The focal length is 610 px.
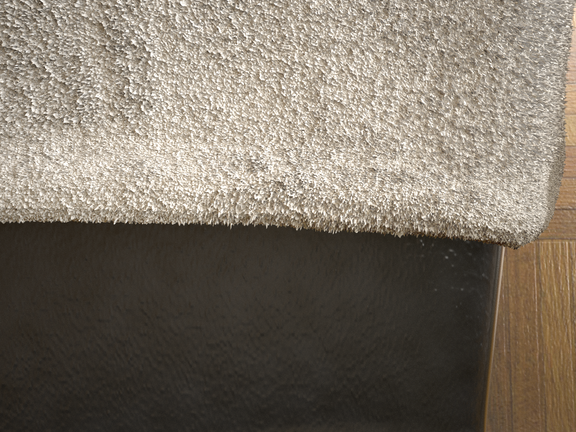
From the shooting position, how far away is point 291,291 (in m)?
0.36

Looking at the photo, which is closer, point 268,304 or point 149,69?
point 149,69

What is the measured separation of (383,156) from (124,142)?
5.1 inches

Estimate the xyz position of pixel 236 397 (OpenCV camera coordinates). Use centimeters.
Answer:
(-3, 11, 38)

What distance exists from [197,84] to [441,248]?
163 mm

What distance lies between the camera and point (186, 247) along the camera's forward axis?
35cm

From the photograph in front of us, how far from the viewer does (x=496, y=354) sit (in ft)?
2.36

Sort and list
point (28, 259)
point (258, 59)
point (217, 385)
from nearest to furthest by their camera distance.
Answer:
point (258, 59) → point (28, 259) → point (217, 385)

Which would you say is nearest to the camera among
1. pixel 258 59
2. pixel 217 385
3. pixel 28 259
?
pixel 258 59

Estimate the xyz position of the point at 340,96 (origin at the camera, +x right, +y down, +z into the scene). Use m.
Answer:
(0.03, -0.06, 0.30)

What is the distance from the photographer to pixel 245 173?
0.30 meters

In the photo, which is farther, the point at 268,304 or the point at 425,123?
the point at 268,304

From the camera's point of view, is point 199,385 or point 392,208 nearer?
point 392,208

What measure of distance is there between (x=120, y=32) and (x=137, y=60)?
0.05ft

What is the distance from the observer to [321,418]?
1.28 ft

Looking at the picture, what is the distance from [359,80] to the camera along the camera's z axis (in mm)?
293

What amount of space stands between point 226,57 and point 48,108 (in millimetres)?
91

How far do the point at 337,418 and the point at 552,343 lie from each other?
0.43 m

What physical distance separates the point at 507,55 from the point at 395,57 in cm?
5

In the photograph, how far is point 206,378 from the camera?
38 centimetres

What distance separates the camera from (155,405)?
0.39m

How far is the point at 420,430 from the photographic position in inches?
15.4

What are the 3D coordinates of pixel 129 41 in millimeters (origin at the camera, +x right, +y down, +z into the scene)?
(-75, -83, 289)
